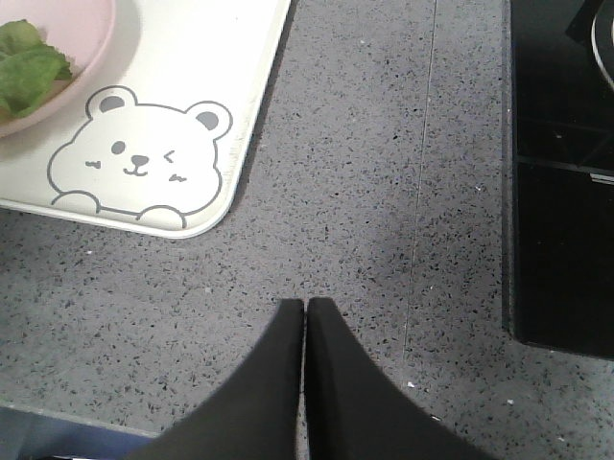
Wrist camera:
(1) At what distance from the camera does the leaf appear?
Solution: 29.1 centimeters or so.
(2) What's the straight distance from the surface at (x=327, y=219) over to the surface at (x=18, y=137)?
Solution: Around 21.9 centimeters, point to point.
